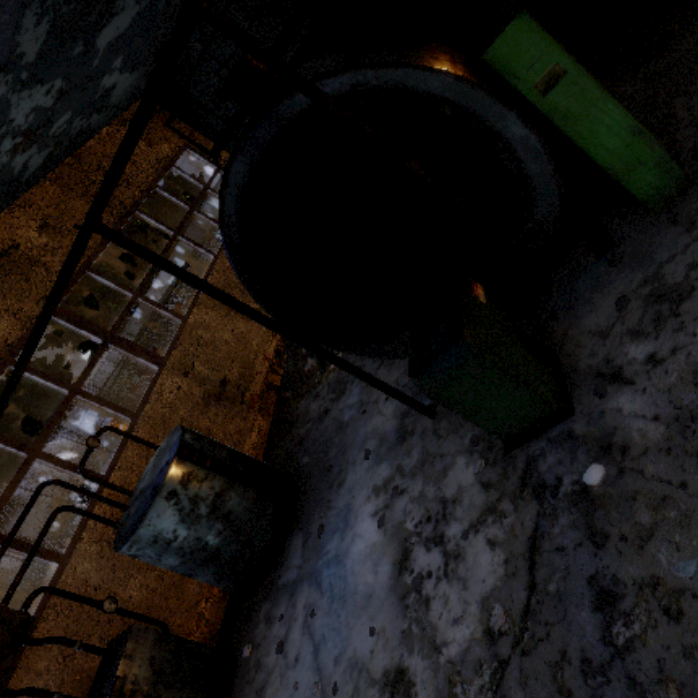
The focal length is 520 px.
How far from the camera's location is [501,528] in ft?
16.3

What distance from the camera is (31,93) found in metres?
8.39

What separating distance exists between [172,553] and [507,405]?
5611mm

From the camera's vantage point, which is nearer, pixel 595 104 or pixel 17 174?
pixel 595 104

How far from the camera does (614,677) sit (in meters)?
3.62

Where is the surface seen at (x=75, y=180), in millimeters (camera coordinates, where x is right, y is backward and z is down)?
(-6601, -12334, -4121)

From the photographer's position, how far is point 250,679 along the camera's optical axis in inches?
297

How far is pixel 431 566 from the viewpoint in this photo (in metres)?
5.54

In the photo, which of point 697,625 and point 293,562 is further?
point 293,562

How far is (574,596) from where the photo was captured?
13.4ft

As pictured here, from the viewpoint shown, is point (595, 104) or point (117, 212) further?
point (117, 212)

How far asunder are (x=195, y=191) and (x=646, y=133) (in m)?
25.7

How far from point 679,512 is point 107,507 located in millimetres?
8328

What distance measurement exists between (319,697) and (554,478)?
3.65 m

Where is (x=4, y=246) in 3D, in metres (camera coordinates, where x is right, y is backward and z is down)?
(-6.82, -10.32, -2.08)

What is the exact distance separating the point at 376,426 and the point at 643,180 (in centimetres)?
478

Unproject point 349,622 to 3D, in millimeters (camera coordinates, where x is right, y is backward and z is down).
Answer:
(12, -6280, 3039)

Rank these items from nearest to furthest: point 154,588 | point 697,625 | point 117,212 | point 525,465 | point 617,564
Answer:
1. point 697,625
2. point 617,564
3. point 525,465
4. point 154,588
5. point 117,212

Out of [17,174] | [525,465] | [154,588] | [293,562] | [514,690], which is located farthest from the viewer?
[17,174]

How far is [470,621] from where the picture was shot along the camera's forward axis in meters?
4.82

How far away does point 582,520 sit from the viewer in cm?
429

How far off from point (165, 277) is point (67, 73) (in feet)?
56.5

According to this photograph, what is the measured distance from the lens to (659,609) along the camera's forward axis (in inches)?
139
